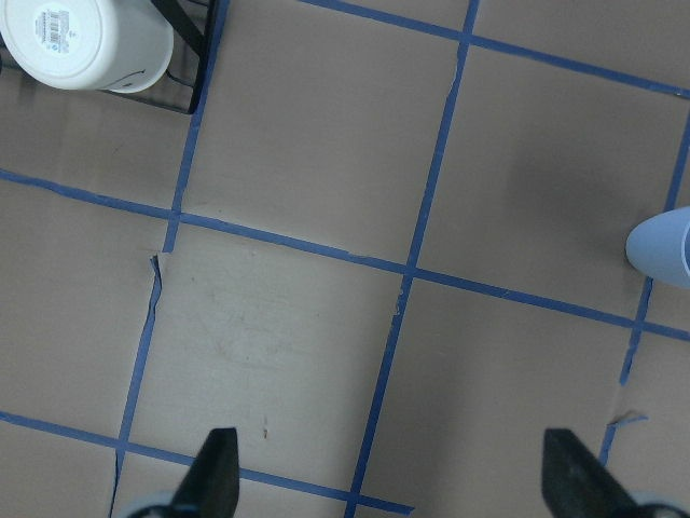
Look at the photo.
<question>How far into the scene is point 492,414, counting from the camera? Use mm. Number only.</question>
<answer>513</answer>
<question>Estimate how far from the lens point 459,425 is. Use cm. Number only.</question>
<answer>51.3</answer>
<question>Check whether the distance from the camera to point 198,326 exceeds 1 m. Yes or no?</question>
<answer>No.</answer>
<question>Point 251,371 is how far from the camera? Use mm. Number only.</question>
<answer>507</answer>
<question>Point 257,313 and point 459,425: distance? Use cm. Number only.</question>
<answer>23.7</answer>
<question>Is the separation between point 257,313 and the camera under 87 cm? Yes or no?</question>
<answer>Yes.</answer>
